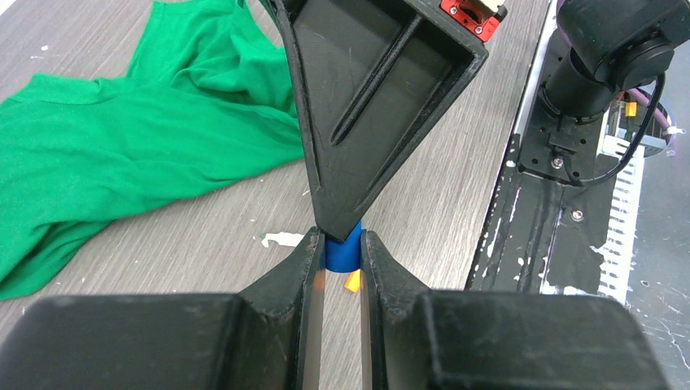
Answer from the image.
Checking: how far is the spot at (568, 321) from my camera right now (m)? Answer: 0.033
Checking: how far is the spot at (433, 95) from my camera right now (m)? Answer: 0.119
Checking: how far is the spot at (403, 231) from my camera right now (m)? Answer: 0.343
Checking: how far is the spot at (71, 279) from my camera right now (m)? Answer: 0.344
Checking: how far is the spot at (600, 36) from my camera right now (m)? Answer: 0.267
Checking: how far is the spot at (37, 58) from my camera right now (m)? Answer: 0.457
